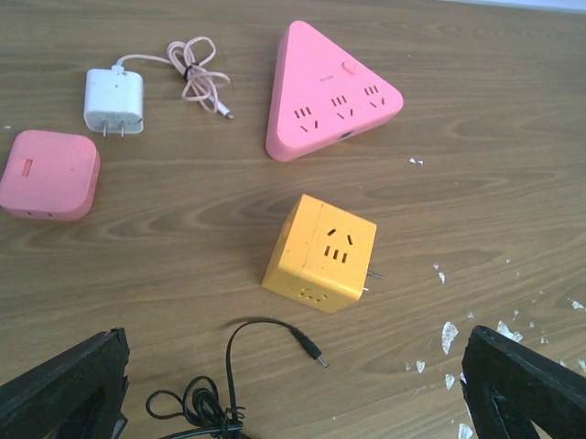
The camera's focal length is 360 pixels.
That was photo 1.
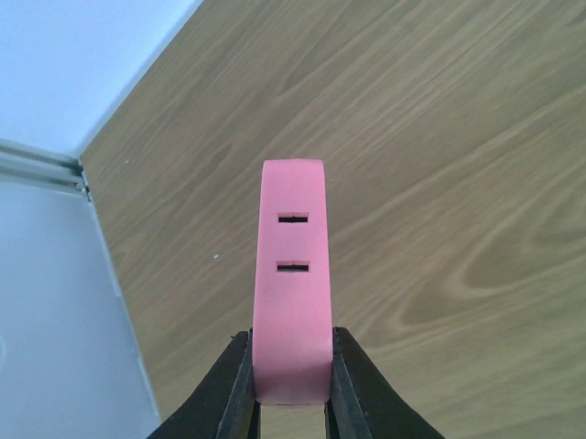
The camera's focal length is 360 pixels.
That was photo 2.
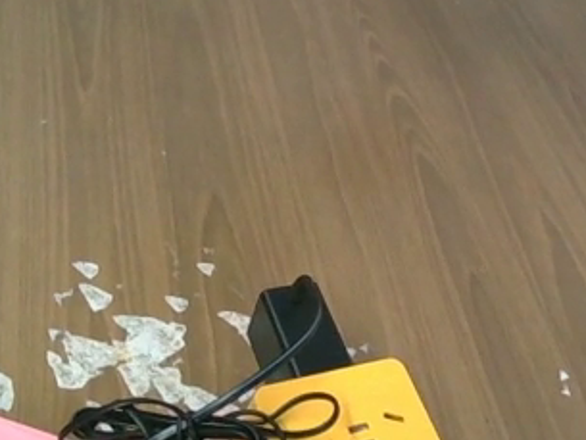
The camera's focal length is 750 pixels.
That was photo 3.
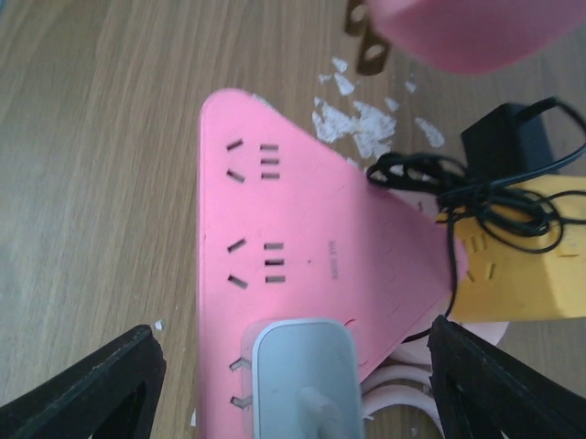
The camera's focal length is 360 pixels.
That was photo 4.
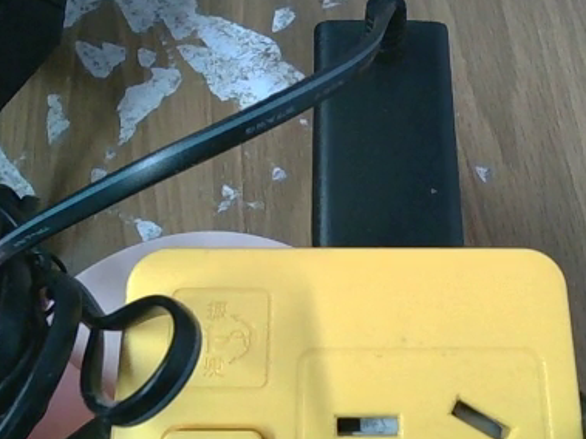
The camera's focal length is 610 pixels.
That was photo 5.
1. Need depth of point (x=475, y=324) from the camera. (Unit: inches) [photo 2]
6.6 in
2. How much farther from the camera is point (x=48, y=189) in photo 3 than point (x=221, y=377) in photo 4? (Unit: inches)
10.9 in
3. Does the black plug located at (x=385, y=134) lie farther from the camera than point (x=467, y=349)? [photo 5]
yes
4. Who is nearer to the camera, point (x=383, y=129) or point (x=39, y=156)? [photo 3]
point (x=39, y=156)
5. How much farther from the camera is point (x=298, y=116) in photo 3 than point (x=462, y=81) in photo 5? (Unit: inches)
11.6 in
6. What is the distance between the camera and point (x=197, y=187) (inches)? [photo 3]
16.7 in
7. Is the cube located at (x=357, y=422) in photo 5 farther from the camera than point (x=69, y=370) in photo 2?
no
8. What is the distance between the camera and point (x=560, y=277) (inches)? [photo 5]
3.0 in
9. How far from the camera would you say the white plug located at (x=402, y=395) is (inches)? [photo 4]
7.1 in
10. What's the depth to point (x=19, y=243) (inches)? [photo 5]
3.3 in
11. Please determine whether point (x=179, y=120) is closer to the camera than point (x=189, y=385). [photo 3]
no
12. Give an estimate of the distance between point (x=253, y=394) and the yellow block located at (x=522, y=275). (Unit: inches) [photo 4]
4.8 in
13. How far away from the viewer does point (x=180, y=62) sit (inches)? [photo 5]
8.0 in
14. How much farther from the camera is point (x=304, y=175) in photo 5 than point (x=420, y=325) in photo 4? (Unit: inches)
1.6 in
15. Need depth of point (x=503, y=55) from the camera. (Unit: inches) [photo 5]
7.7 in
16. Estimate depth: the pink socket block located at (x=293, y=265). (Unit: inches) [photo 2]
3.2 in
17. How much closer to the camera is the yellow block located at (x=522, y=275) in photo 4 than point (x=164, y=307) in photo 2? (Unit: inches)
5.1 in
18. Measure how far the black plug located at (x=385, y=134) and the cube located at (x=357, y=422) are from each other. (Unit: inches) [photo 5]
1.9 in
